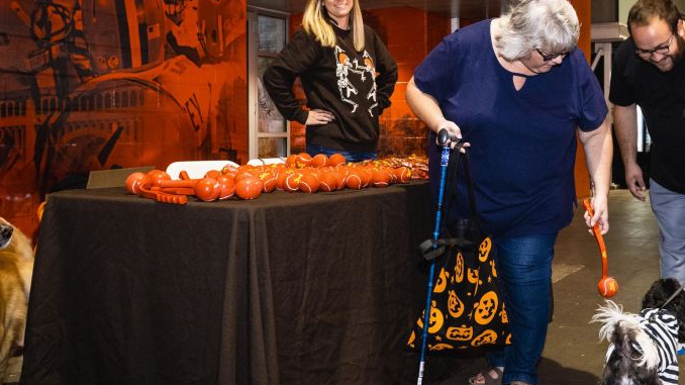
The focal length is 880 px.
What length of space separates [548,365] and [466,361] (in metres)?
0.38

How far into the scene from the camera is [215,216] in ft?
8.61

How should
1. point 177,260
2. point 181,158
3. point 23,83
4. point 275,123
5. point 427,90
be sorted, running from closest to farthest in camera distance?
point 177,260 → point 427,90 → point 23,83 → point 181,158 → point 275,123

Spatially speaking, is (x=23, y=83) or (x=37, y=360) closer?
(x=37, y=360)

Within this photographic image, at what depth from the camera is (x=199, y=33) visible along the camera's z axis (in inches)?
275

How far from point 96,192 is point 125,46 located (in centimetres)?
346

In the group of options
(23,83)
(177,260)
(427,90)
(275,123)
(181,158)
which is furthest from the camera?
(275,123)

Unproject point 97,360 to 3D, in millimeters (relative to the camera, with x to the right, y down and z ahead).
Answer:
(-786, 539, 2978)

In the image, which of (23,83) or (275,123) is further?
(275,123)

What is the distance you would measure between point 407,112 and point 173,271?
7813 millimetres

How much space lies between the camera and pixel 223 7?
7.26m

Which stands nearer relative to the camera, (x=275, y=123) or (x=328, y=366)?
(x=328, y=366)

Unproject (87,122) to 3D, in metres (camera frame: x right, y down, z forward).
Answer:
(-1.70, -0.47, 6.06)

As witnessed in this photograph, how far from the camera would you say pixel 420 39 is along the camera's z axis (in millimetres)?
10027

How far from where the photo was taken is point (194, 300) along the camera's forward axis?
8.80 feet

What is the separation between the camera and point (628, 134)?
3.86m

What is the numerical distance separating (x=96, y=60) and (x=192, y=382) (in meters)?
3.87

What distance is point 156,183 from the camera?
9.50ft

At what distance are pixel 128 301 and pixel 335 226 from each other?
686 millimetres

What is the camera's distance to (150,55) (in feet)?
21.5

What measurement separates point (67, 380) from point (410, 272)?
1.22m

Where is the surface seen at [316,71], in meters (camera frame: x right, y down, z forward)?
(-0.12, -0.57, 4.11)

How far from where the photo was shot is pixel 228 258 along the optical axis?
8.40 feet
